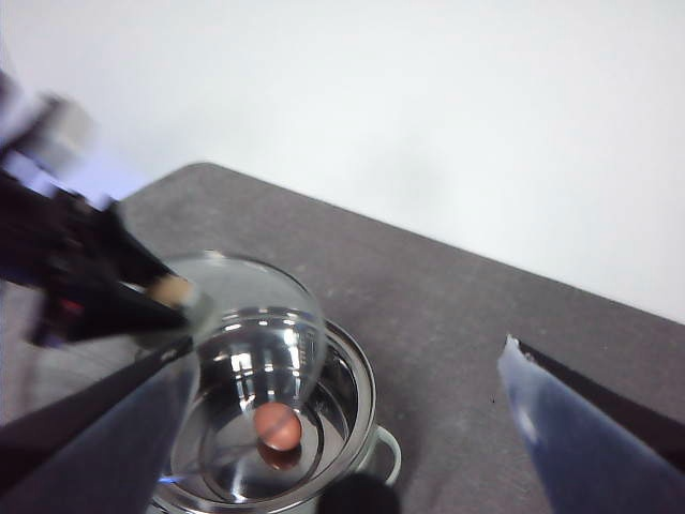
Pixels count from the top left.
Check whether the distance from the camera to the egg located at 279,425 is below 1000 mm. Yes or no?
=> Yes
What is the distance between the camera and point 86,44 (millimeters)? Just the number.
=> 1047
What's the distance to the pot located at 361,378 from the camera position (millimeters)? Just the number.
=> 491
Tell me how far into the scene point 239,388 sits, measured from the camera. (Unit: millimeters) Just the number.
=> 576
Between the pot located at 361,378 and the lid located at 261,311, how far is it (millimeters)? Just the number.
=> 140
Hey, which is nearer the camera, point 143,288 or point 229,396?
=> point 143,288
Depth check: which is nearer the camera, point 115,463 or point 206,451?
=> point 115,463
